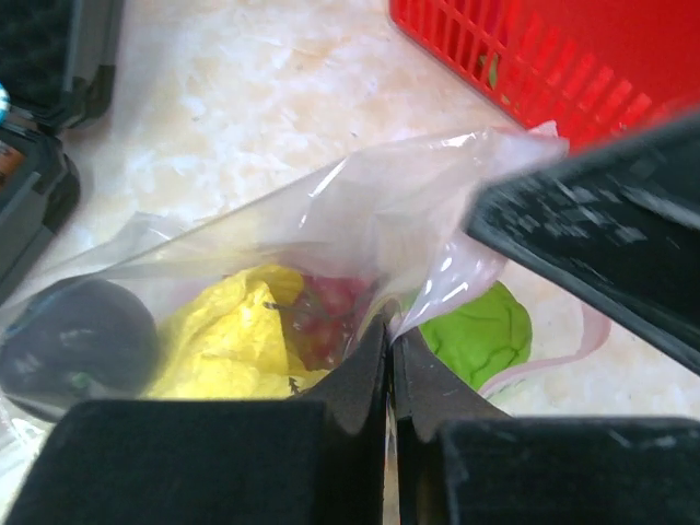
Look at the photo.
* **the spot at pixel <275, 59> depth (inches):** 16.6
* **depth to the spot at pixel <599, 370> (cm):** 32.7
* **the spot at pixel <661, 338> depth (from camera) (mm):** 87
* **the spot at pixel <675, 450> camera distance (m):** 0.030
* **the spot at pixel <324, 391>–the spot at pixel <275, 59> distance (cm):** 39.6
